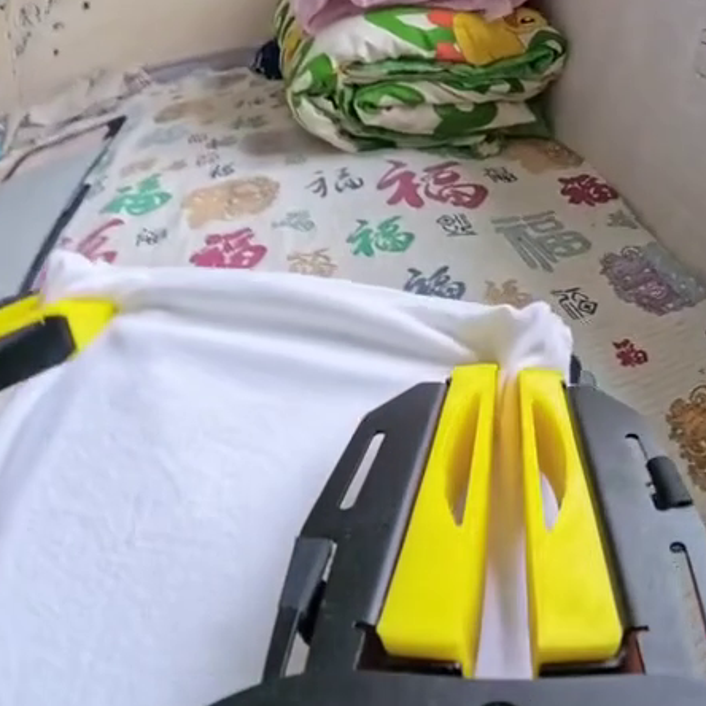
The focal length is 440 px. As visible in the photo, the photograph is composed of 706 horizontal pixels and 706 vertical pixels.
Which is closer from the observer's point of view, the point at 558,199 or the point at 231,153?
the point at 558,199

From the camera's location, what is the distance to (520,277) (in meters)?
0.69

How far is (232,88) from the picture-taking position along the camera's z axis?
5.297 ft

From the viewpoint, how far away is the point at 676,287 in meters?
0.63

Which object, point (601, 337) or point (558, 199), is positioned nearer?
point (601, 337)

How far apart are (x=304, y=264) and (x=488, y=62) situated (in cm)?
69.3

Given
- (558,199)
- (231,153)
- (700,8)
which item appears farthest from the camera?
(231,153)

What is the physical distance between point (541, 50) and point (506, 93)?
14.3cm

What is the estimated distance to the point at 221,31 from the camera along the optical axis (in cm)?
183.2

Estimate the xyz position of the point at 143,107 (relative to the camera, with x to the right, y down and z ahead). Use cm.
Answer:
(-86.8, -92.0, 157.0)

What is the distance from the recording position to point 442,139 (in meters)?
1.05

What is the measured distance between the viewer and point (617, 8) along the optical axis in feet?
2.22

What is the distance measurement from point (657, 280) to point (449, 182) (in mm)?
500

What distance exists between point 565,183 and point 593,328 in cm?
48.0

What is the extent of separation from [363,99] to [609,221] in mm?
624

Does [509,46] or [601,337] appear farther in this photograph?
[509,46]

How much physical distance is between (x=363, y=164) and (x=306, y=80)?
0.783 feet

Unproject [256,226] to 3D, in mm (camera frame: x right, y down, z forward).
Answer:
(-193, -240, 867)

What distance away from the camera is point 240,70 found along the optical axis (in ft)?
5.98

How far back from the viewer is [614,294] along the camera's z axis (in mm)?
633

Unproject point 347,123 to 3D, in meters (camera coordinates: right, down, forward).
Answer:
(-0.041, -0.547, 1.025)

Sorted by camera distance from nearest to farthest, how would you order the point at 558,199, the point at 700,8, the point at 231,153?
the point at 700,8 → the point at 558,199 → the point at 231,153

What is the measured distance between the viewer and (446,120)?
1.01 meters
